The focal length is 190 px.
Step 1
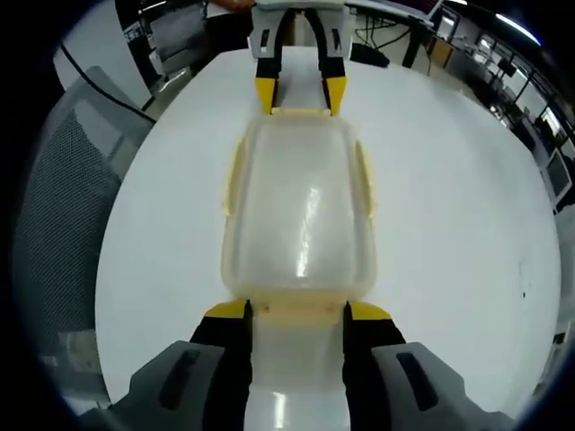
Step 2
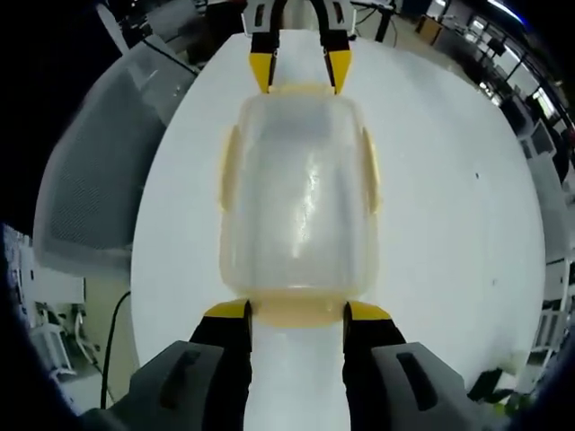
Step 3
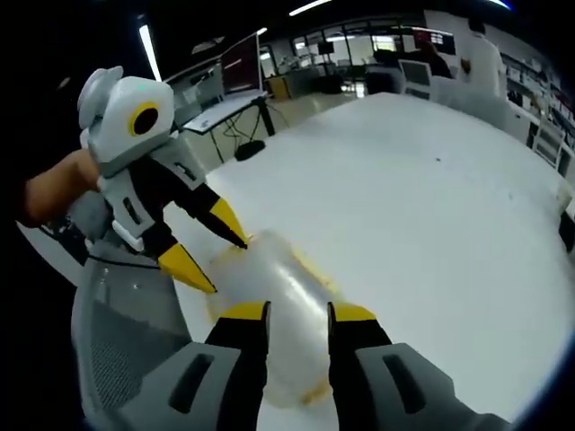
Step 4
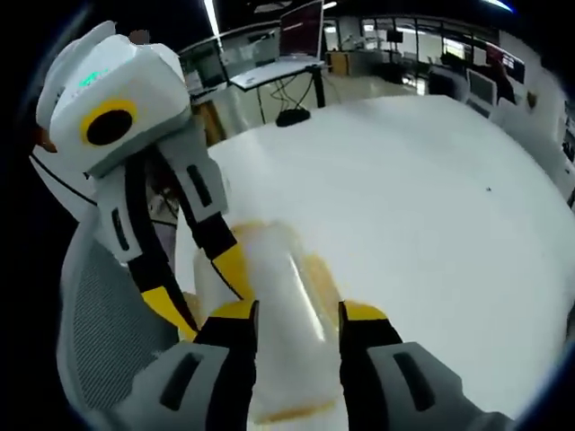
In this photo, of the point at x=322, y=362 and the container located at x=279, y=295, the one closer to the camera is the point at x=322, y=362.
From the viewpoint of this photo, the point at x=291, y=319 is 0.187 m away.
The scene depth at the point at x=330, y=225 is 0.254 m.
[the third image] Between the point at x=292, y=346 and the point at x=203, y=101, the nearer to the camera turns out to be the point at x=292, y=346.
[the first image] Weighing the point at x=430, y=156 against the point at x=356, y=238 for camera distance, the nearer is the point at x=356, y=238.
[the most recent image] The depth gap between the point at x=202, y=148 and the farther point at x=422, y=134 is 0.263 m.
